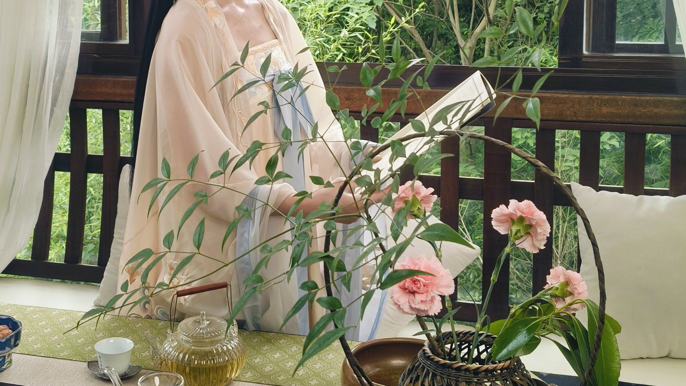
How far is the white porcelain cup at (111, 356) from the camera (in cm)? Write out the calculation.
Edges: (94, 346), (133, 346)
Physical size ~ 5.9 cm
Size in the image = 133 - 94 = 39 px
Focal length ~ 910 px
Depth = focal length * physical size / size in the image = 910 * 5.9 / 39 = 137.7 cm
